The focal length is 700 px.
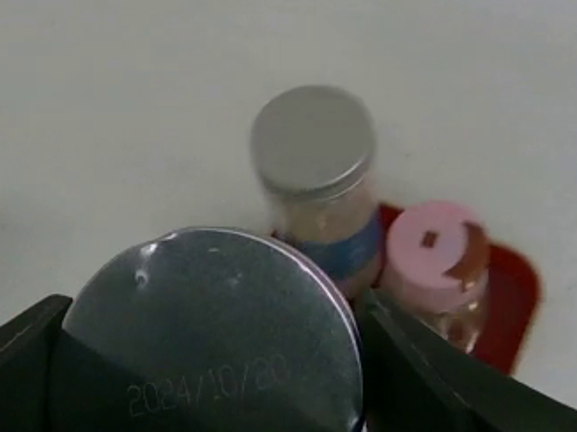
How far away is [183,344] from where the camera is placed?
123 millimetres

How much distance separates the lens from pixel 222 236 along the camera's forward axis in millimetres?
128

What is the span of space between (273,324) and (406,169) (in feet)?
1.234

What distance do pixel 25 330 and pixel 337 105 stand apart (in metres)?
0.236

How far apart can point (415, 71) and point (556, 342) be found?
0.720ft

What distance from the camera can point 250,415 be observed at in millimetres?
119

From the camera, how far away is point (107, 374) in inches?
4.78

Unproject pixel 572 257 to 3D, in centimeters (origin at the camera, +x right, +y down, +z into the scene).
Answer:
(17.4, 2.6, 44.0)

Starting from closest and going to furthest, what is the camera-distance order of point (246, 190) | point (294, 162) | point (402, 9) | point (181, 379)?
point (181, 379) < point (294, 162) < point (246, 190) < point (402, 9)

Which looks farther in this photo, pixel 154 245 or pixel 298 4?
pixel 298 4

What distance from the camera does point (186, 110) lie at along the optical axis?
53.9 centimetres

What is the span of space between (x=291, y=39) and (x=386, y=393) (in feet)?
1.540

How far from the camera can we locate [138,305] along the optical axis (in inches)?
4.92

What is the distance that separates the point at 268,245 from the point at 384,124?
391 millimetres

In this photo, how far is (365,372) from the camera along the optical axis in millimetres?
127

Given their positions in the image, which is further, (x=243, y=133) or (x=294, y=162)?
(x=243, y=133)

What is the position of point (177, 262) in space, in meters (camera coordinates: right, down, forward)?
(-0.020, 0.009, 0.127)

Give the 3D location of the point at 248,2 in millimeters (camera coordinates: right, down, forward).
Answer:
(-34, -179, 584)

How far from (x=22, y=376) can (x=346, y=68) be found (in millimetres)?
456

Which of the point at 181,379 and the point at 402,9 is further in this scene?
the point at 402,9

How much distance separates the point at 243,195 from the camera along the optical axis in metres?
0.495

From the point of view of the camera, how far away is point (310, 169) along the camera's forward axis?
31.9cm

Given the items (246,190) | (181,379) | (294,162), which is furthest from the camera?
(246,190)
